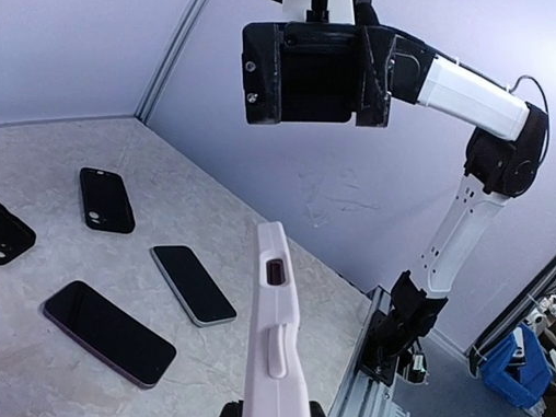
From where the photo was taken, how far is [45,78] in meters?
0.627

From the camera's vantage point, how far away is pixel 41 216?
456mm

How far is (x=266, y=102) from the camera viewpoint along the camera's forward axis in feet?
0.812

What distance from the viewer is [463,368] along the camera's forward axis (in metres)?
0.735

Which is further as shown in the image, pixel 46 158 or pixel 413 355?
pixel 413 355

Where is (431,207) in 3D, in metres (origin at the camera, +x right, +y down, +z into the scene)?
(0.325, -0.004, 0.775)

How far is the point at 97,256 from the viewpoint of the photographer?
463mm

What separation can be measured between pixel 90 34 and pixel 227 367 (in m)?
0.663

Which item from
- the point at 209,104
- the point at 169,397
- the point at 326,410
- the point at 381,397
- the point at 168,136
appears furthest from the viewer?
the point at 168,136

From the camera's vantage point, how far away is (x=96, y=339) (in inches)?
13.90

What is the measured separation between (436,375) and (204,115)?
2.566 ft

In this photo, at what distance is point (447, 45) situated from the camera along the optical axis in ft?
2.270

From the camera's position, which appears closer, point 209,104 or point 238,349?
point 238,349

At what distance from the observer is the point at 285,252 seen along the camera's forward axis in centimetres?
12.8

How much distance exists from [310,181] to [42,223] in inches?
22.51

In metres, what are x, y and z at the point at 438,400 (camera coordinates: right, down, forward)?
(0.288, 0.336, 0.589)

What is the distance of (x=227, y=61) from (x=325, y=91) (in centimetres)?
69.7

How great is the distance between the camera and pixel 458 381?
676mm

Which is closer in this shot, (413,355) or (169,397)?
(169,397)

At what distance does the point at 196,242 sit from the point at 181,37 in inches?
22.33

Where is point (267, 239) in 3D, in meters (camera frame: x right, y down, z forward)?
(-0.004, 0.011, 0.140)

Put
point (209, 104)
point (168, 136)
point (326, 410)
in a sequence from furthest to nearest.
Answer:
point (168, 136) → point (209, 104) → point (326, 410)

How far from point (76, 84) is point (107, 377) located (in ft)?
2.051
